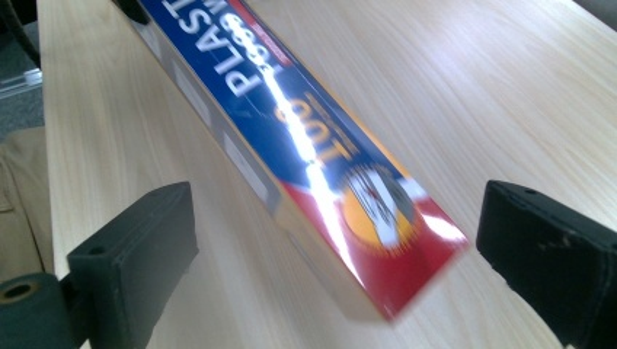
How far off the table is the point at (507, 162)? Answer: Approximately 0 cm.
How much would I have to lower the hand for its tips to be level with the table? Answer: Approximately 13 cm.
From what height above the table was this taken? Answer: Approximately 23 cm.
